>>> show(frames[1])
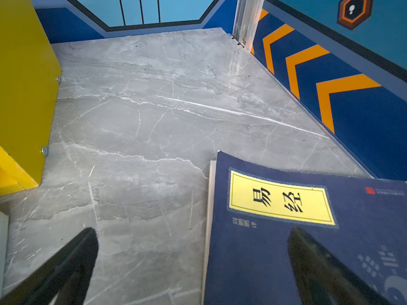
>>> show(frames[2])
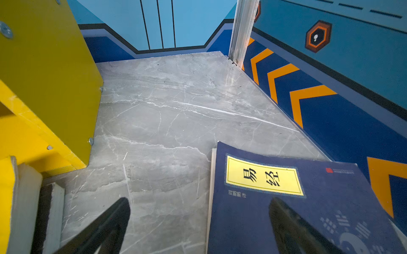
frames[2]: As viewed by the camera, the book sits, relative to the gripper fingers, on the right.
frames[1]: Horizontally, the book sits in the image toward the right.
